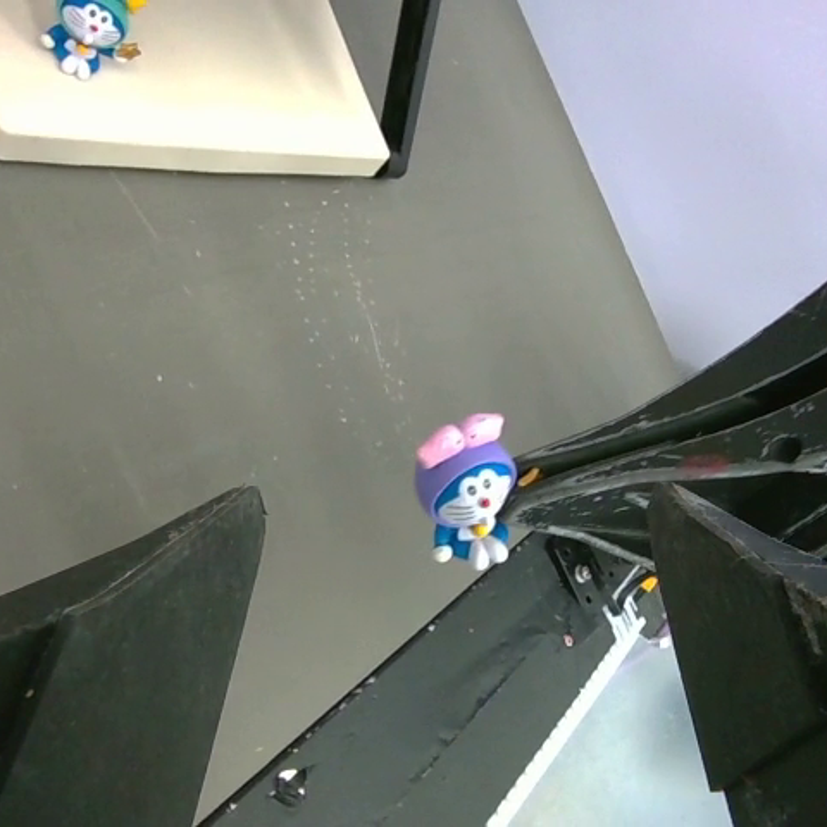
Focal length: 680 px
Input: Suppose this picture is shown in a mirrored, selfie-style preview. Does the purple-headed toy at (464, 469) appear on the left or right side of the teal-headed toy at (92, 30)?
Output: left
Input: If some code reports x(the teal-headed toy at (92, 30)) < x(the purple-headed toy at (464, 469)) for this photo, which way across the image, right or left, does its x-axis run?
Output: right
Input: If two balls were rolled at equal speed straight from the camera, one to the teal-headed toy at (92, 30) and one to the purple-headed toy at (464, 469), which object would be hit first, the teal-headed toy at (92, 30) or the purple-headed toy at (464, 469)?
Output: the purple-headed toy
